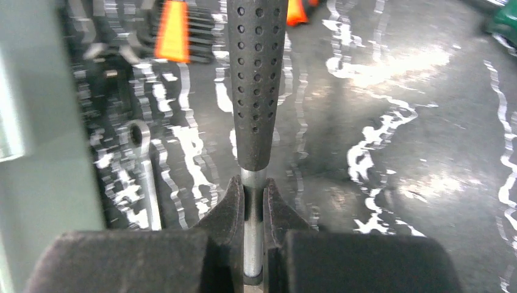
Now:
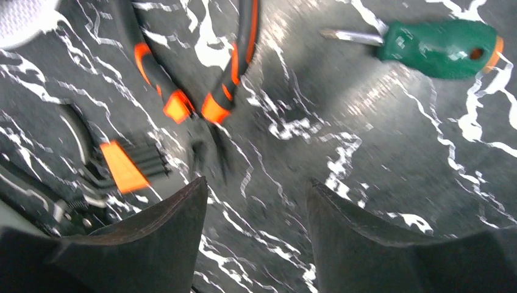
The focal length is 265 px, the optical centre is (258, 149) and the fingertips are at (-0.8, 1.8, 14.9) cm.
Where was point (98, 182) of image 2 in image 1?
[146, 38]
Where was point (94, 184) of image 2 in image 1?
[140, 39]
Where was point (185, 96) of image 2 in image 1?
out of view
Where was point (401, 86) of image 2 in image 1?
[493, 76]
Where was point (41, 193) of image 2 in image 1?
[92, 28]
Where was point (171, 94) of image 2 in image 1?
out of view
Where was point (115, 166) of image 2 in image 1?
[170, 29]
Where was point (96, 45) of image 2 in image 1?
out of view
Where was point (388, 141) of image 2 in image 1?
[443, 131]
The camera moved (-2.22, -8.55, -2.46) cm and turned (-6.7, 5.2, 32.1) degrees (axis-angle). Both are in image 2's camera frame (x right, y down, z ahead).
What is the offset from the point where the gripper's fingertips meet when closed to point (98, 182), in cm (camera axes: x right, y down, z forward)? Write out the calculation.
Same point in image 1: (146, 38)
Lens distortion: small
Corrected for the turn = (146, 38) rotated by (6.7, -5.2, -32.1) degrees = (56, 87)
Disparity in y = 87 - 182 = -95 px
Pixels from centre = 87 - 149 = -62 px
Depth = (focal length * move down - pixels from centre * move ahead) / disparity = (265 * (-8.55) - (-62) * (-2.46)) / (-95) = (-2265.75 - 152.52) / (-95) = -2418.27 / (-95) = 25.5 cm
Right of the camera ~ -15.6 cm
Down from the camera ~ 3.3 cm
From the fingertips = (right, down, depth) - fingertips = (-15.6, 3.3, 25.5) - (-0.8, 1.8, 14.9) = (-14.8, 1.5, 10.6) cm
Would closing now pinch that exact spot? no
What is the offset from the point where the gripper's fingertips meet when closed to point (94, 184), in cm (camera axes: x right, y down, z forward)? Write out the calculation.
Same point in image 1: (140, 39)
Lens distortion: small
Corrected for the turn = (140, 39) rotated by (6.7, -5.2, -32.1) degrees = (51, 92)
Disparity in y = 92 - 184 = -92 px
Pixels from centre = 92 - 149 = -57 px
Depth = (focal length * move down - pixels from centre * move ahead) / disparity = (265 * (-8.55) - (-57) * (-2.46)) / (-92) = (-2265.75 - 140.22) / (-92) = -2405.97 / (-92) = 26.2 cm
Right of the camera ~ -16.4 cm
Down from the camera ~ 3.5 cm
From the fingertips = (right, down, depth) - fingertips = (-16.4, 3.5, 26.2) - (-0.8, 1.8, 14.9) = (-15.6, 1.7, 11.3) cm
Would closing now pinch that exact spot? no
